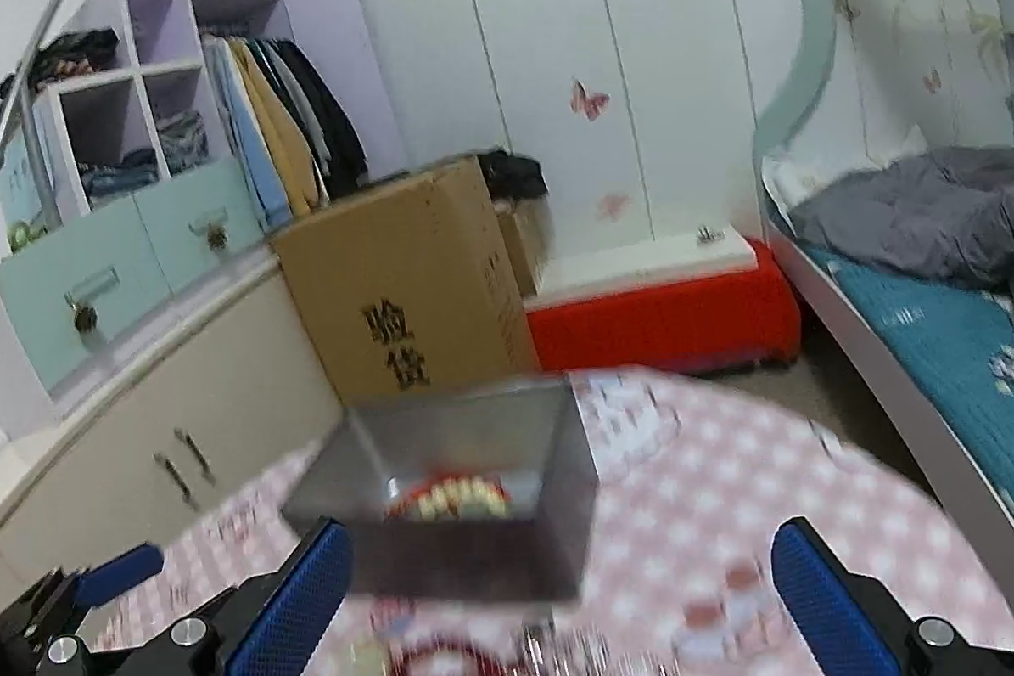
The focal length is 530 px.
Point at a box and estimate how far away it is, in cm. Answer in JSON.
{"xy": [518, 219], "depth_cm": 143.0}
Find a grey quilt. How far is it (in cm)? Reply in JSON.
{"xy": [970, 230], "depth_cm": 80.1}
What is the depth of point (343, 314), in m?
1.111
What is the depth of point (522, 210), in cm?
151.0
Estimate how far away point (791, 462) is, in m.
0.266
